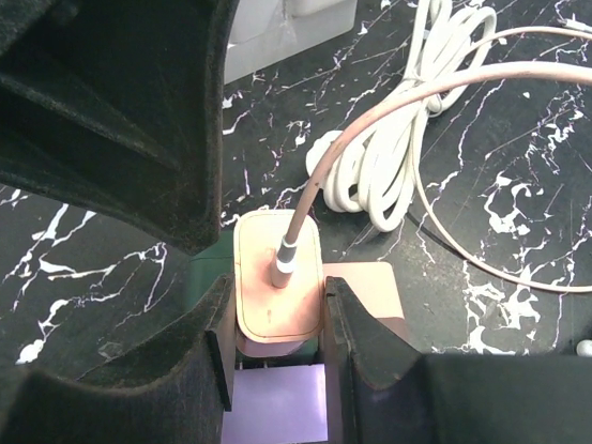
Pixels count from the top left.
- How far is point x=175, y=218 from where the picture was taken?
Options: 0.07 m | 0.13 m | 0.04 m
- 0.13 m
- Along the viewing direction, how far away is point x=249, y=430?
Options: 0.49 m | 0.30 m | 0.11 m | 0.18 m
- 0.18 m
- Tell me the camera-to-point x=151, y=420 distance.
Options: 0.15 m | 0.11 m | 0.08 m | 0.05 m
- 0.05 m
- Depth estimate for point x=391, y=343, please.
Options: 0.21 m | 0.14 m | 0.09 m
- 0.09 m
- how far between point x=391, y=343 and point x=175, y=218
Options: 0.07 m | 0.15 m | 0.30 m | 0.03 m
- 0.07 m
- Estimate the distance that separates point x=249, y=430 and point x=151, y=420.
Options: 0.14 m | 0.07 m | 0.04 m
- 0.14 m
